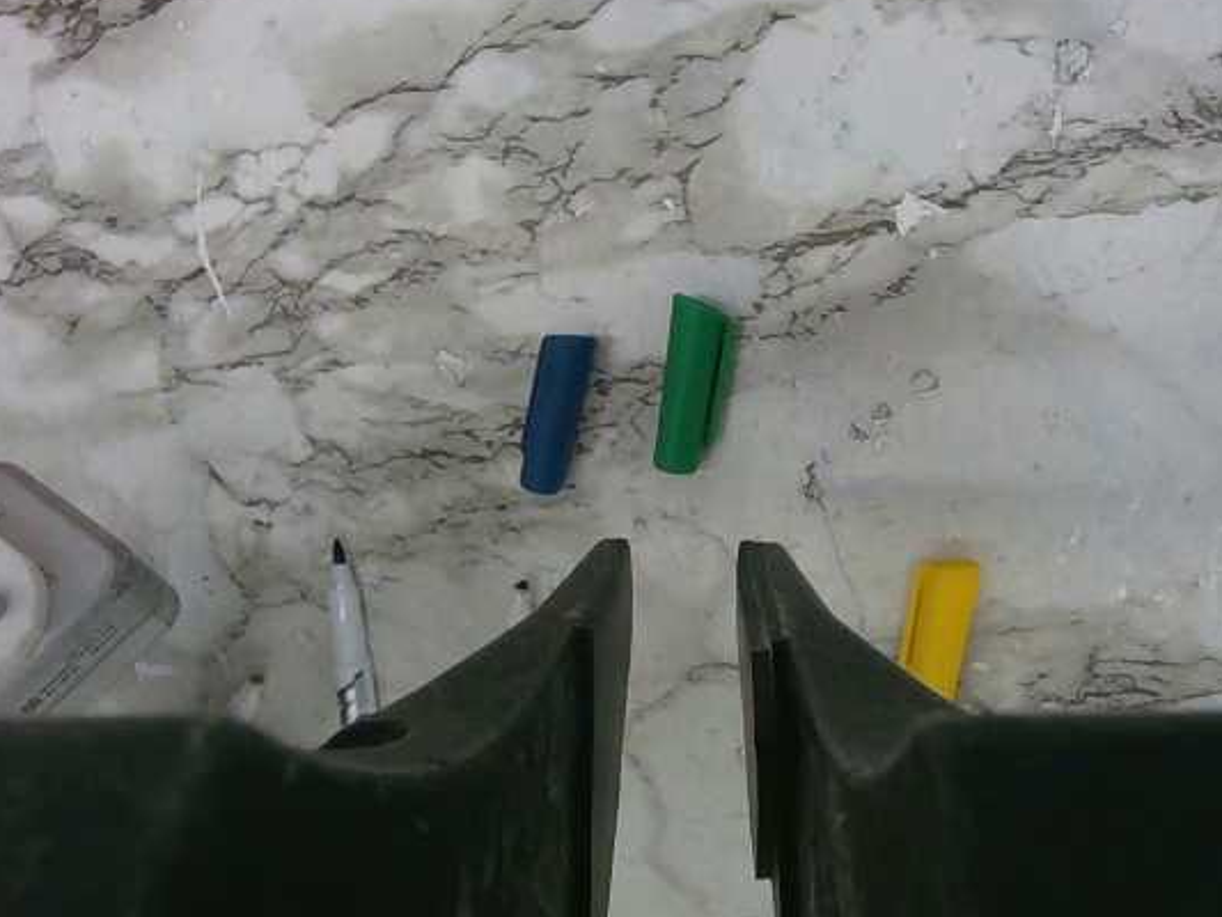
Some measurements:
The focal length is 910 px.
> If the blue cap seen at (567, 356) should be pushed away from the yellow cap seen at (943, 592), do the fingers go on its right or left side in the camera image?
Options: left | right
right
> Trimming the image upward from its lower edge, which of the green cap seen at (705, 333) or the yellow cap seen at (943, 592) is the first to be trimmed off?
Options: the yellow cap | the green cap
the yellow cap
> If this image were rotated 180 degrees, on which side of the yellow cap seen at (943, 592) would the green cap seen at (705, 333) be, right or left?
Options: right | left
right
